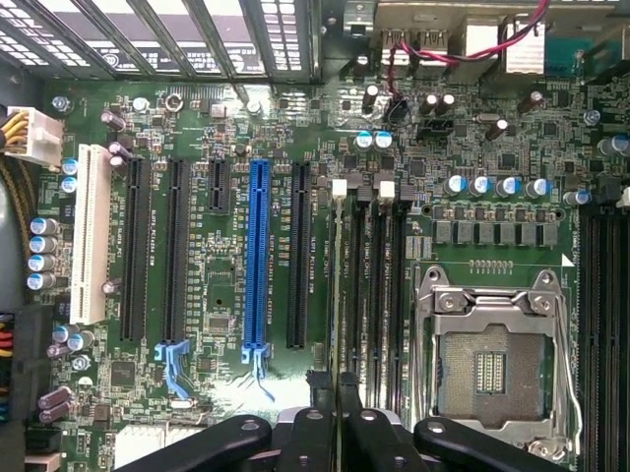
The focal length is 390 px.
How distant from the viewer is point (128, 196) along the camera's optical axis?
0.623 ft

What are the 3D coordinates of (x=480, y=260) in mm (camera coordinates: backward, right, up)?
(-193, 83, -10)

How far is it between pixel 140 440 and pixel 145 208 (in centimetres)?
11.2

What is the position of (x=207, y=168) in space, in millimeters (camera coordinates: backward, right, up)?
(-197, -54, 37)

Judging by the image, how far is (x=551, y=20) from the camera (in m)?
0.169

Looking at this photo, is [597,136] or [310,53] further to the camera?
[597,136]

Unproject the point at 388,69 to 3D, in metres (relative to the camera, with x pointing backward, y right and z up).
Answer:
(-0.186, 0.036, 0.083)

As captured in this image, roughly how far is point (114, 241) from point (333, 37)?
14.7 cm

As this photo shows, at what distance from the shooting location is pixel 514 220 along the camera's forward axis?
0.193m

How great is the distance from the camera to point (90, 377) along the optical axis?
0.194m

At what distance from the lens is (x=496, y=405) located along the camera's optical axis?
18.8 centimetres

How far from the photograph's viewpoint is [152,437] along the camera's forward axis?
0.607 ft

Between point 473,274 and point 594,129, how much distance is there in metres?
0.097

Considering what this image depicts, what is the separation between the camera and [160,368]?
0.637 ft

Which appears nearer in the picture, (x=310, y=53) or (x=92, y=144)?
(x=310, y=53)

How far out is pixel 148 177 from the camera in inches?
7.65

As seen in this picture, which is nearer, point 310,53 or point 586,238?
point 310,53

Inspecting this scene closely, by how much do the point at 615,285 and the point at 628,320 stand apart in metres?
0.018

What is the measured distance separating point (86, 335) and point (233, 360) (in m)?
0.074

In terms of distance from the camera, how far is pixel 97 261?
0.188m

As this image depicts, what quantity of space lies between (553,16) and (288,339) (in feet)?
0.612
